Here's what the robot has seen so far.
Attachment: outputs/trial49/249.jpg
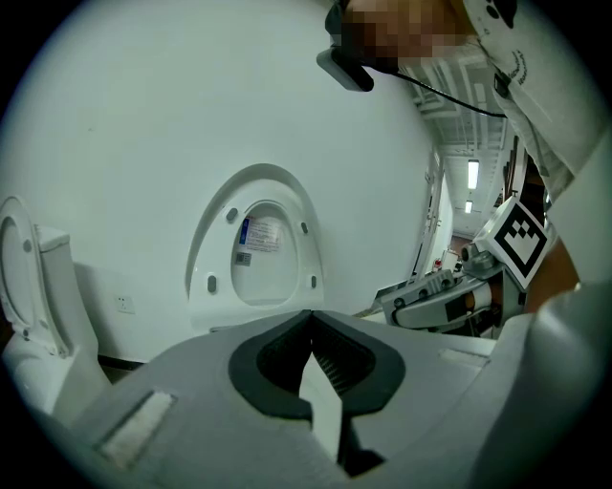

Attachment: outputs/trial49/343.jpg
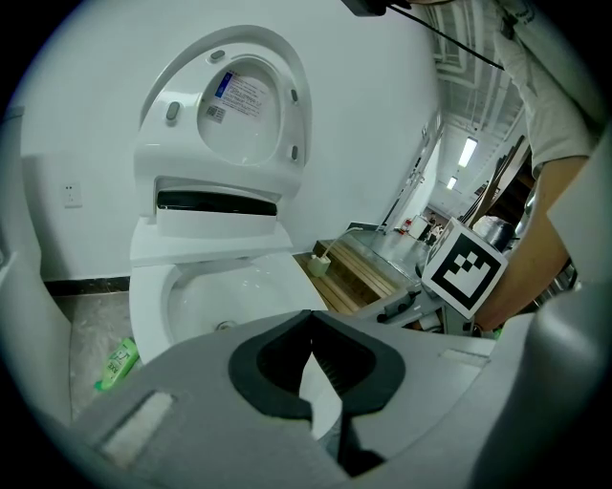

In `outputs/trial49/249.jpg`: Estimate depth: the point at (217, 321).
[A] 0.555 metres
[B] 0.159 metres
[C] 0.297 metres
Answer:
[C]
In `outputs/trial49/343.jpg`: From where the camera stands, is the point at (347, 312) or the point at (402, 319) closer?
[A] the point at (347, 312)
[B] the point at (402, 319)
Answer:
[B]
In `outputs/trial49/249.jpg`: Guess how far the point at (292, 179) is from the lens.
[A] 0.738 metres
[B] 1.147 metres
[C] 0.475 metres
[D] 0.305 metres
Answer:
[C]
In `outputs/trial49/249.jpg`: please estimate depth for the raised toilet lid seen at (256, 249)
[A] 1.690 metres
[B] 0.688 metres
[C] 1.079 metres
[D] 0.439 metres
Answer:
[D]
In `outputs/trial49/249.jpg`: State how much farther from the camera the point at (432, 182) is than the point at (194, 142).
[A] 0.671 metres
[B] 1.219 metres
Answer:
[B]
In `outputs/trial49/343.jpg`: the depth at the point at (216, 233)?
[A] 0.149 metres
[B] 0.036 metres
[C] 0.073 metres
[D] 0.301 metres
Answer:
[D]
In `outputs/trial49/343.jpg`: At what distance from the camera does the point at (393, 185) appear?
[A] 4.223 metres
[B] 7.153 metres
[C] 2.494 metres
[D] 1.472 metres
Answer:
[D]
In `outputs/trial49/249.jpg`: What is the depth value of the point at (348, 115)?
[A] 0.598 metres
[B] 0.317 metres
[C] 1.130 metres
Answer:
[A]
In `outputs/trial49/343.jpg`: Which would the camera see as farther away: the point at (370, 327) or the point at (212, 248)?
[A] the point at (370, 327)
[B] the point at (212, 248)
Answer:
[B]
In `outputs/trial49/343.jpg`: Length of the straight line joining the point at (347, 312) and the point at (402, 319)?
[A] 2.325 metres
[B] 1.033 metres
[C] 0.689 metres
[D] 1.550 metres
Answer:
[C]
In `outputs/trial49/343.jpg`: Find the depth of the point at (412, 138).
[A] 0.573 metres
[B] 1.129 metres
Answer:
[B]
